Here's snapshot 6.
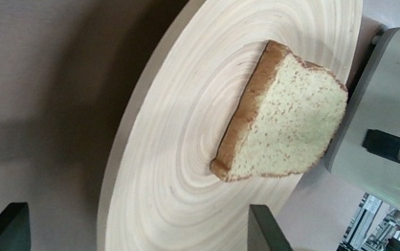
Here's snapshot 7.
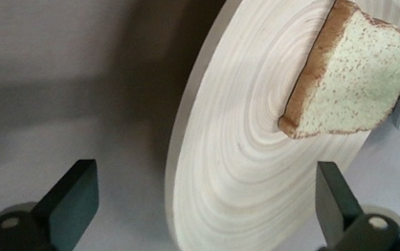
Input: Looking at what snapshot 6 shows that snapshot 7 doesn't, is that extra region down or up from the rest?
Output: up
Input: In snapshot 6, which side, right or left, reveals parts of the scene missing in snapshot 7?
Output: right
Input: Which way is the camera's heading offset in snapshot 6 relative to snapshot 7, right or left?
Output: right
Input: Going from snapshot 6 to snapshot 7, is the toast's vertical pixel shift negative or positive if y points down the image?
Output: negative
